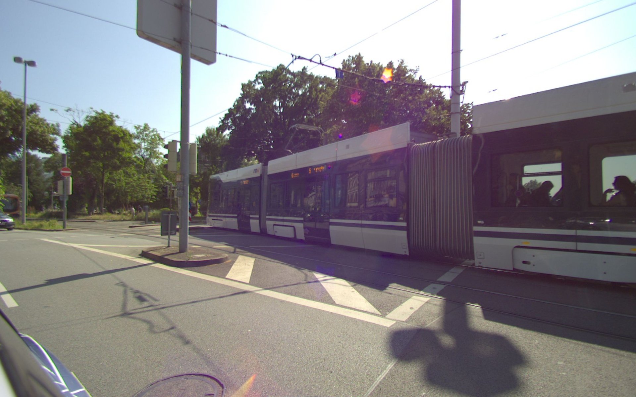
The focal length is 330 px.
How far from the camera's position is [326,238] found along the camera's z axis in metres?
11.5

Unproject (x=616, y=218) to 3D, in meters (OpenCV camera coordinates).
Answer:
(5.01, 0.34, 5.45)

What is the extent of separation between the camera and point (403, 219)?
28.3ft

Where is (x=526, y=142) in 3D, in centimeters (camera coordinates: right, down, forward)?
(415, -104, 641)

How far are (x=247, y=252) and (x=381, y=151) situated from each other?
5.79m

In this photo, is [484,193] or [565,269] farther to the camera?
[484,193]

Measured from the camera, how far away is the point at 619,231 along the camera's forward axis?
5.40 meters

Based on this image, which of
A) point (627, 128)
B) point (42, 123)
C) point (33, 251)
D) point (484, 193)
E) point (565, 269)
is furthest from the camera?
point (42, 123)

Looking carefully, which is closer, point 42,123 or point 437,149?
point 437,149

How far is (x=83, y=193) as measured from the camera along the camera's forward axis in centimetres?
5840

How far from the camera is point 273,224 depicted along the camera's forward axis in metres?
14.9

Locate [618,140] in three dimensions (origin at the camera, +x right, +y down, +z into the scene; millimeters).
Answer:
(5011, -910, 5416)

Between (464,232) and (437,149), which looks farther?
(437,149)

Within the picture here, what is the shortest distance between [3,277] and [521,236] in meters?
11.3

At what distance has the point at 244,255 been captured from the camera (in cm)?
1075

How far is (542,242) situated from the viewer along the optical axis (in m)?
6.14

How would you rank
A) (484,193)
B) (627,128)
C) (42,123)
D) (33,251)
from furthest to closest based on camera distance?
(42,123) > (33,251) > (484,193) > (627,128)

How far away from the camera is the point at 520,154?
21.0 ft

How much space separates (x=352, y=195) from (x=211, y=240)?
8737 millimetres

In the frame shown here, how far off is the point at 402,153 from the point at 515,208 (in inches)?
119

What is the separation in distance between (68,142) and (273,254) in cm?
4928

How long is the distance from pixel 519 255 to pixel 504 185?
1.35 metres

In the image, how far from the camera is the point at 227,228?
65.4 ft
